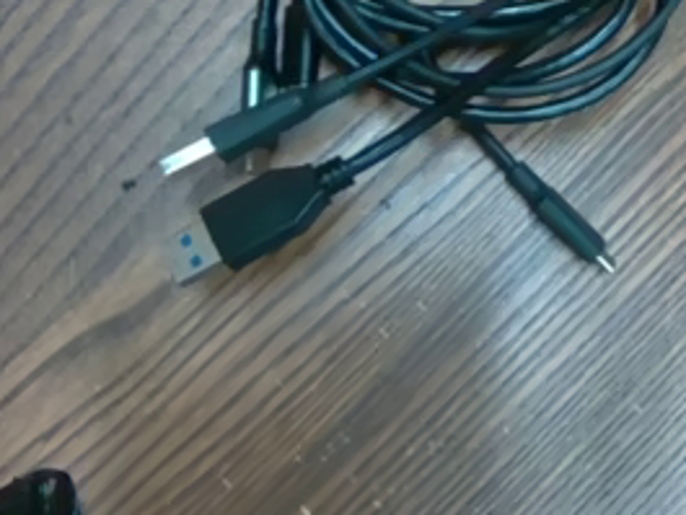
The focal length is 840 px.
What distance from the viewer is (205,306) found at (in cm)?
24.5

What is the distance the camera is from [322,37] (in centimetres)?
22.2

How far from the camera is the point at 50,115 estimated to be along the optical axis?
0.25 meters

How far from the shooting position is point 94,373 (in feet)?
0.81

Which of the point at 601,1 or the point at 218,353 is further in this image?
the point at 218,353

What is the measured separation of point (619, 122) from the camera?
23.8 cm

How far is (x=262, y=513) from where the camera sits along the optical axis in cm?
24.3

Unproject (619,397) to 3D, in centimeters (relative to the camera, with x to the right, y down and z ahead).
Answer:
(8.0, 4.1, 23.7)

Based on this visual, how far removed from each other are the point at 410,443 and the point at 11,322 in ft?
0.37

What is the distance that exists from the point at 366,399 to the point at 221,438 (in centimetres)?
4.1

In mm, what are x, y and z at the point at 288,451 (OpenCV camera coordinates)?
(-14, 54, 243)

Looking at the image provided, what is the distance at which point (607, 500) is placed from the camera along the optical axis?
236mm

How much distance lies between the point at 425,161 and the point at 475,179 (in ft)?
0.05

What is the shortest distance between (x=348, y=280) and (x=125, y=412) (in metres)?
0.07

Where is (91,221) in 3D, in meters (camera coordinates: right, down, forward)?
(-0.067, -0.010, 0.248)

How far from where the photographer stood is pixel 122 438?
24.6 centimetres

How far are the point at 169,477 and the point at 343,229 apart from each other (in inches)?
3.25

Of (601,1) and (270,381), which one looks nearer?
(601,1)

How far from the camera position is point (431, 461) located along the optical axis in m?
0.24

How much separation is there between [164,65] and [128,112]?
16mm
